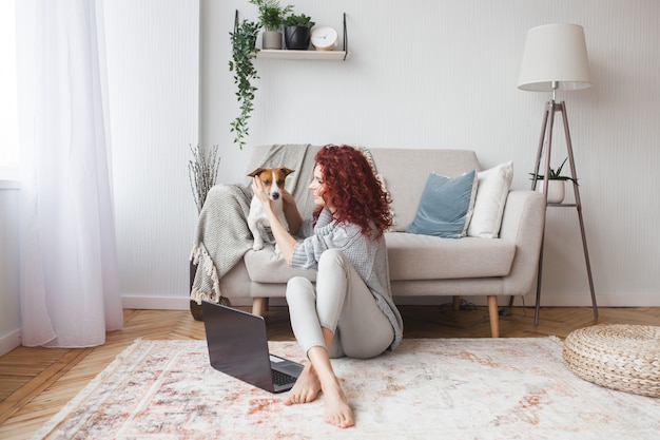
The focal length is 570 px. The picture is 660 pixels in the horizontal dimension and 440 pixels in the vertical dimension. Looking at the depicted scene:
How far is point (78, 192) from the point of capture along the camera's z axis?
235 centimetres

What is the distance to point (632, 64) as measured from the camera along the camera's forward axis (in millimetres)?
3373

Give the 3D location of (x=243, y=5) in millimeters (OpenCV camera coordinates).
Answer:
(-493, -1212, 3215)

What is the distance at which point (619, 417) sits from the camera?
1611 millimetres

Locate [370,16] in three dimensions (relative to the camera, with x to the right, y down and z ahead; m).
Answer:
(0.23, -1.18, 3.28)

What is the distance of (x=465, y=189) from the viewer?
8.98 ft

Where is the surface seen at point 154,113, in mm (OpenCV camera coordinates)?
(-968, -587, 3131)

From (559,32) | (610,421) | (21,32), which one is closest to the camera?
(610,421)

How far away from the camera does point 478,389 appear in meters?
1.81

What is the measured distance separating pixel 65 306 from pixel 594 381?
2020mm

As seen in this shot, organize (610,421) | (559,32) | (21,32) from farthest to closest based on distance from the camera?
(559,32) > (21,32) > (610,421)

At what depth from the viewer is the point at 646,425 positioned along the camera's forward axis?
155 centimetres

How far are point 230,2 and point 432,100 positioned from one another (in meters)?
1.29

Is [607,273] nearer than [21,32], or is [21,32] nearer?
[21,32]

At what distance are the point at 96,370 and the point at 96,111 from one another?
117 cm

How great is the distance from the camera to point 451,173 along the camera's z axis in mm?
3057

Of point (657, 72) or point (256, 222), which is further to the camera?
point (657, 72)

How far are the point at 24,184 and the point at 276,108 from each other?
142 cm

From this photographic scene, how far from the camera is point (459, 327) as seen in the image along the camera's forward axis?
2809 millimetres

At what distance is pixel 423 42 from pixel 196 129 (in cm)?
140

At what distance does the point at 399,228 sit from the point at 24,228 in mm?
1729

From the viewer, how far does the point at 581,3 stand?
131 inches
